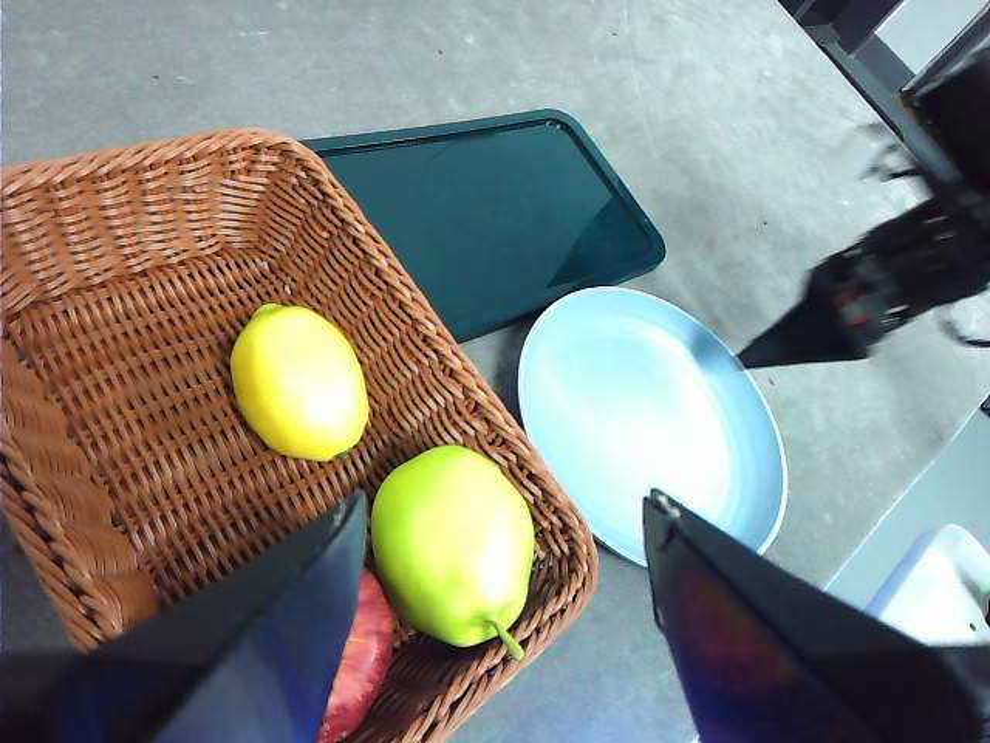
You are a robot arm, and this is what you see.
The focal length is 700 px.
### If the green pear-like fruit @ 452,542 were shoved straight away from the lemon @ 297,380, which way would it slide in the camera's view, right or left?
Right

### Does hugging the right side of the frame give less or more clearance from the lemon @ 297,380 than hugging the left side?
More

